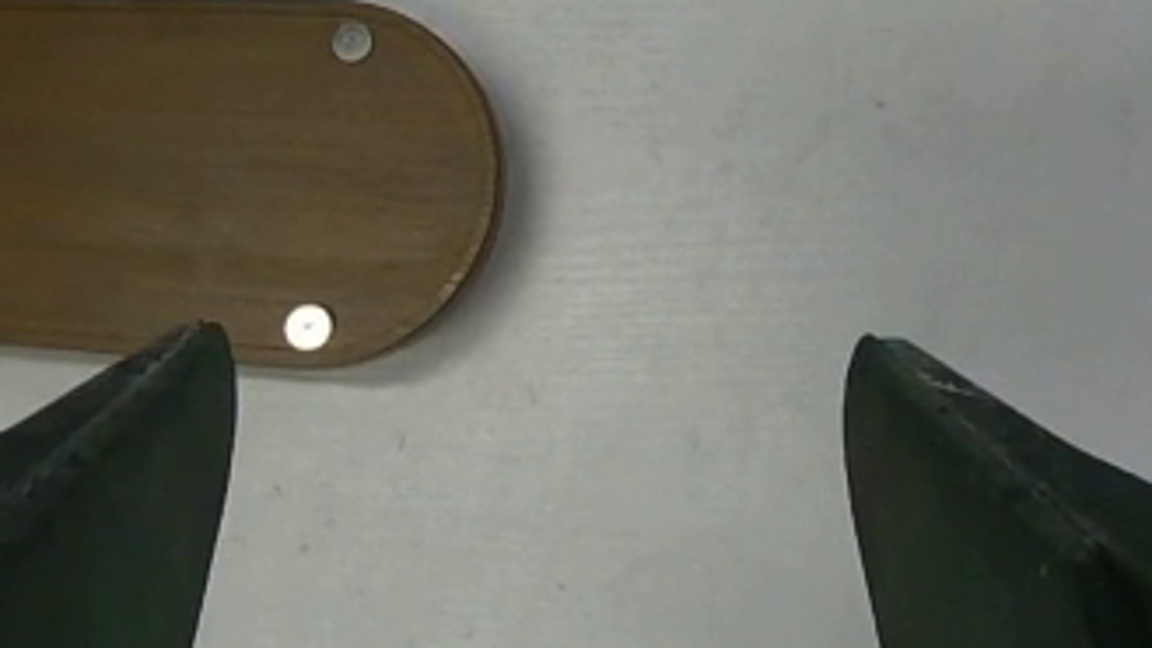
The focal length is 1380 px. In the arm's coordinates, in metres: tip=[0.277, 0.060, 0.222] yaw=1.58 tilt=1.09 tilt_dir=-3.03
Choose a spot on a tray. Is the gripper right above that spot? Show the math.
Tray: pixel (12, 176)
Where the gripper would land: (701, 432)
Offset right in the picture ≈ -0.189 m
Offset up in the picture ≈ 0.069 m
Picture right, in the arm's axes = (cos(yaw), sin(yaw)) = (cos(1.58), sin(1.58)) = (-0.009, 1.000)
Picture up, in the arm's axes = (-sin(yaw), cos(yaw)) = (-1.000, -0.009)
Move = offset right · picture right + offset up · picture up = -0.189 · (-0.009, 1.000) + 0.069 · (-1.000, -0.009) = (-0.067, -0.190) m
Target = tip + move = (0.277, 0.060) + (-0.067, -0.190) = (0.210, -0.130) m
Distance to move = √((-0.067)² + (-0.190)²) = 0.201 m
Lined up (within 0.02 m)? 0.201 ≥ 0.02, so no
